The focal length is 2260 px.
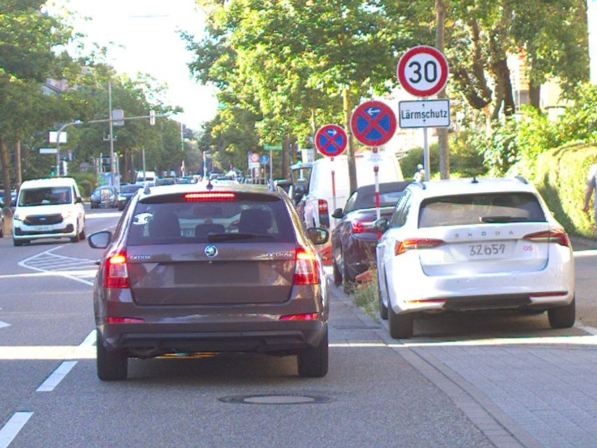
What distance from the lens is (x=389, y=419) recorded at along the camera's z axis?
1420 cm

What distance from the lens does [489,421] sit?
45.7 ft

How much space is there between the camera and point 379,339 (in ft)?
69.8

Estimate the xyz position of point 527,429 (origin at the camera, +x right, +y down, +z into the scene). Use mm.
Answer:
(1371, 1225, 13594)

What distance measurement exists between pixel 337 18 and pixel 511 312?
20.0 metres

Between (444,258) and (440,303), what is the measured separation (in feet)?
1.37

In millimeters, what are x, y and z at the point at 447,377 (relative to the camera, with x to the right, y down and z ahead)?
(1126, 1151, 17113)

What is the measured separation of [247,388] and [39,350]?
188 inches

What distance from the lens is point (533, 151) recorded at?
50.1 meters

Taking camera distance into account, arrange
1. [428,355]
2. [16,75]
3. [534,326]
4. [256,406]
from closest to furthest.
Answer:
[256,406] → [428,355] → [534,326] → [16,75]

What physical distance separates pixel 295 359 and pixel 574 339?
13.5 feet

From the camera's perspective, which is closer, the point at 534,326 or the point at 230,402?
the point at 230,402

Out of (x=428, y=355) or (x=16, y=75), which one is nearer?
(x=428, y=355)

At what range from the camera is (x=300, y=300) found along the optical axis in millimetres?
15781

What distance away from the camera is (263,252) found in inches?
619

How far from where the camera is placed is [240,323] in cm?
1562

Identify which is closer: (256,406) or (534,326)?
(256,406)

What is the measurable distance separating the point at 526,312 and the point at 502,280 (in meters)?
1.21

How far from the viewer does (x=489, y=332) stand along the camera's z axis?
21.7m

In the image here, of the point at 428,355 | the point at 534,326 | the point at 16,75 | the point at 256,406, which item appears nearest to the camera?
the point at 256,406

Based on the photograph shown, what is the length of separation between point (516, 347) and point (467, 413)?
5529 mm

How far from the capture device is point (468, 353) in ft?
64.1

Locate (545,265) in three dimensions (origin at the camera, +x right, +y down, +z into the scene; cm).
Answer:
(223, 37, 2048)
